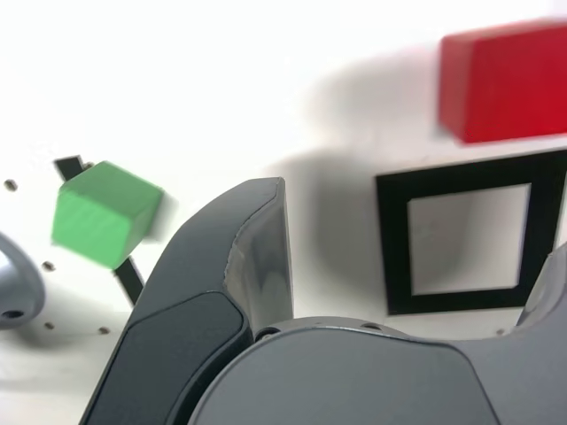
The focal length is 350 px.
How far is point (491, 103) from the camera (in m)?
0.135
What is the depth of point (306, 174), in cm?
19.6
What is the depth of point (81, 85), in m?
0.189
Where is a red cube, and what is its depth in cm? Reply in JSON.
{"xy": [505, 81], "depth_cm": 13.0}
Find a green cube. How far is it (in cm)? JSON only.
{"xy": [102, 215], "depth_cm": 17.9}
